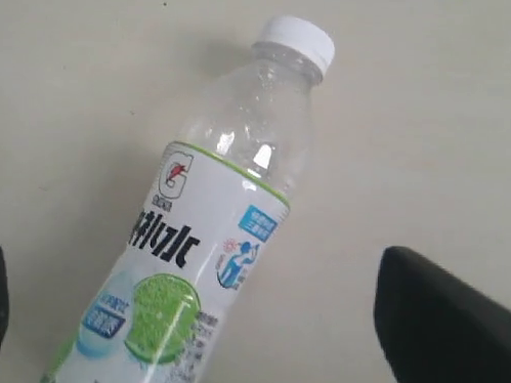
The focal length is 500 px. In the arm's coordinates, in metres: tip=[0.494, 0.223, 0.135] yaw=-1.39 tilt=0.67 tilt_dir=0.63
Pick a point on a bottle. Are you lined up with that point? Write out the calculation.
Bottle: pixel (216, 203)
Where the gripper would land if lowered straight down: (283, 272)
Offset right in the picture ≈ -0.021 m
Offset up in the picture ≈ 0.030 m
Picture right, in the arm's axes = (cos(yaw), sin(yaw)) = (cos(-1.39), sin(-1.39)) = (0.180, -0.984)
Picture up, in the arm's axes = (-sin(yaw), cos(yaw)) = (0.984, 0.180)
Move = offset right × picture right + offset up × picture up = -0.021 × (0.180, -0.984) + 0.030 × (0.984, 0.180) = (0.026, 0.026) m
Goal = tip + move = (0.494, 0.223) + (0.026, 0.026) = (0.520, 0.249) m
Distance to move = √(0.026² + 0.026²) = 0.037 m
Lined up (within 0.02 m)? 0.037 ≥ 0.02, so no
